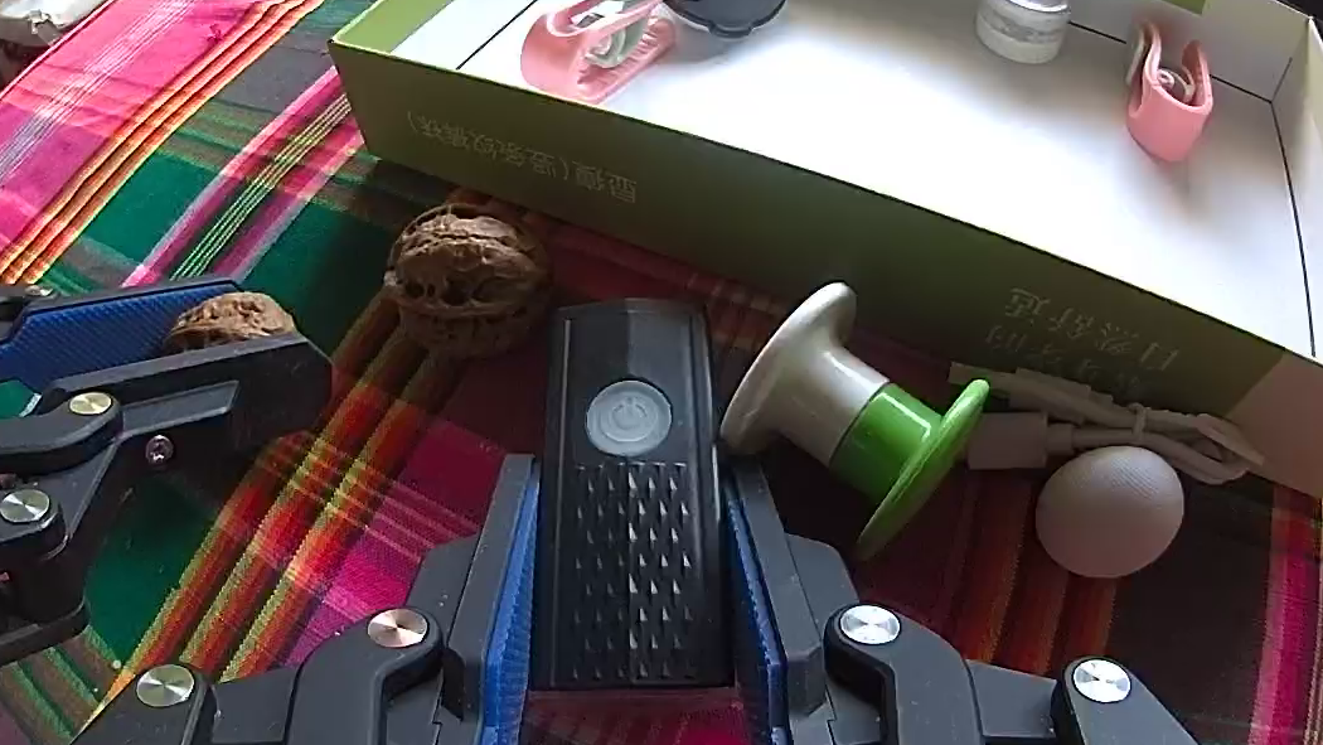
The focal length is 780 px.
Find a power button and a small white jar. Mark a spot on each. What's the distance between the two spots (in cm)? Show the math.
Power button: pixel (630, 419), depth ~ 11.4 cm
Small white jar: pixel (1021, 19), depth ~ 18.6 cm
Offset in the image plane ~ 14.4 cm
Depth offset = 18.6 - 11.4 = 7.2 cm
Distance = sqrt(offset in the image plane**2 + depth offset**2) = sqrt(14.4**2 + 7.2**2) = 16.1 cm
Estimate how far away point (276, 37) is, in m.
0.244
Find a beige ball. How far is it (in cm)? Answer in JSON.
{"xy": [1110, 493], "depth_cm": 9.8}
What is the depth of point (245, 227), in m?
0.182
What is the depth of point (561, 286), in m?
0.159
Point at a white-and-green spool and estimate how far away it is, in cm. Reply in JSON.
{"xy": [861, 422], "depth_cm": 10.7}
